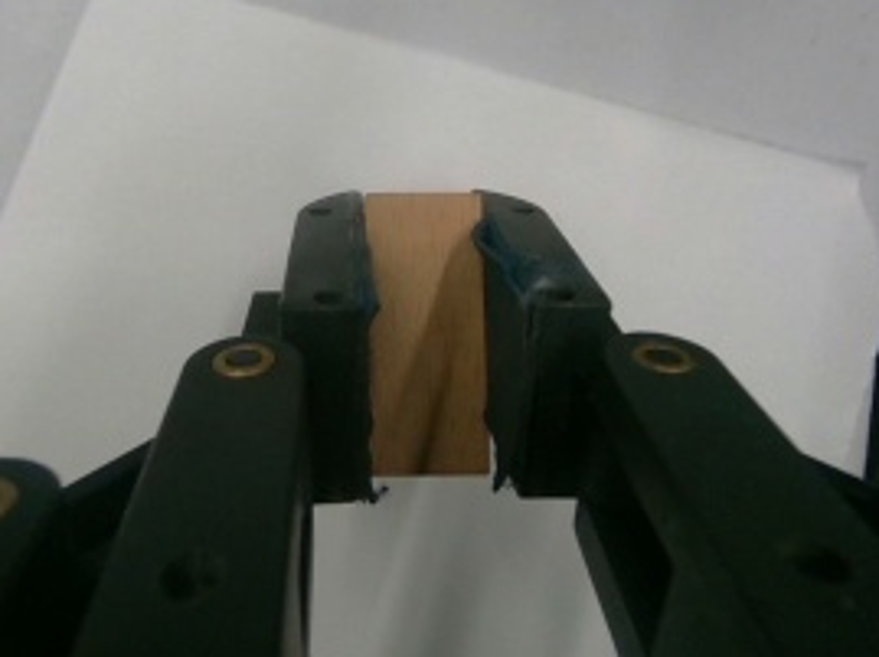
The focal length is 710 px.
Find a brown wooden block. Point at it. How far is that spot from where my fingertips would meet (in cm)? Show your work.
Where the fingertips would meet: pixel (410, 270), depth ≈ 10.8 cm
Brown wooden block: pixel (429, 325), depth ≈ 9.7 cm
Ahead = object depth − fingertip depth = 9.7 − 10.8 = -1.1 cm
Right of the fingertips ≈ 0.2 cm
Down from the fingertips ≈ 0.8 cm
Total distance = √(ahead² + right² + down²) = √((-1.1)² + 0.2² + 0.8²) = 1.4 cm
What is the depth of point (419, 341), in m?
0.097
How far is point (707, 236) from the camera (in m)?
0.132
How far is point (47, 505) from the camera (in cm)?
6.0
